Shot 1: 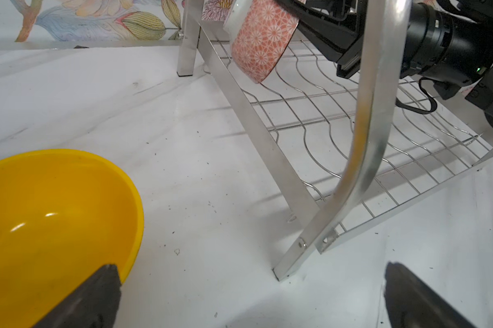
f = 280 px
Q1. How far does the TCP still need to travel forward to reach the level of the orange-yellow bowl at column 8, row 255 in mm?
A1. 63 mm

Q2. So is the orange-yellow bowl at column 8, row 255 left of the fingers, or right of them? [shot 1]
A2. left

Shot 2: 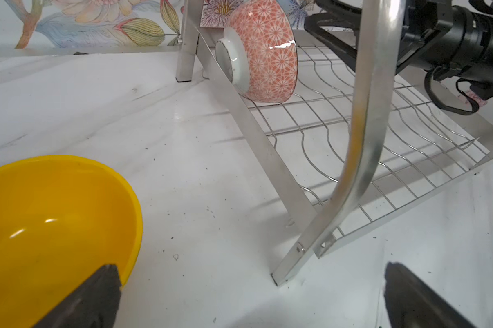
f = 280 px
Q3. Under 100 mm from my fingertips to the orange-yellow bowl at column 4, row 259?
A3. nope

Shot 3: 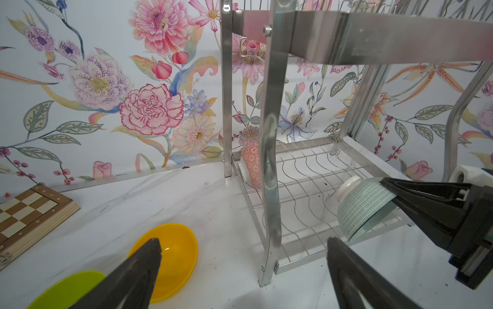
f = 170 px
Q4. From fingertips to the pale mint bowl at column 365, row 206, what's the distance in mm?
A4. 204 mm

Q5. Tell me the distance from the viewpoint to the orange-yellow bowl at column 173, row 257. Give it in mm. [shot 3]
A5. 320 mm

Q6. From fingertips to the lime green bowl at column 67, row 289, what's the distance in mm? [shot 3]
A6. 338 mm

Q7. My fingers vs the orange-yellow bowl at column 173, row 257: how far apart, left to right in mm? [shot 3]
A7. left by 127 mm

